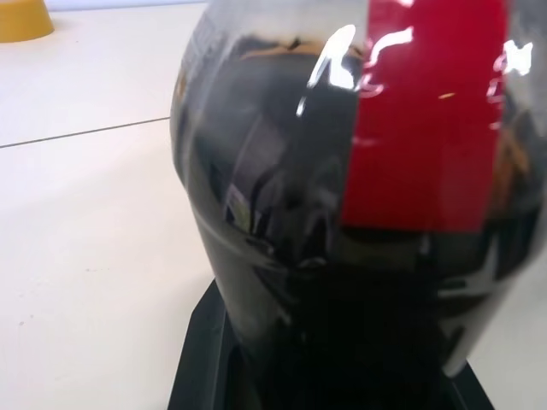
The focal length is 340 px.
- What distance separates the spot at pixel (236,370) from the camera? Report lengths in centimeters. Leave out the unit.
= 5.9
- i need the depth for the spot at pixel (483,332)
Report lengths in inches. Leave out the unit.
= 5.3
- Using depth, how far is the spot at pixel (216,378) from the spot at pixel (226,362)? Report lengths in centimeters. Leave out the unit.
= 0.3
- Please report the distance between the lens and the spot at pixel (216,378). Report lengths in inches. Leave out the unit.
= 2.3
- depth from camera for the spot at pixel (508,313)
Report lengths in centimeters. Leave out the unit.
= 16.8
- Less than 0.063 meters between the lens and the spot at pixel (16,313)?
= no
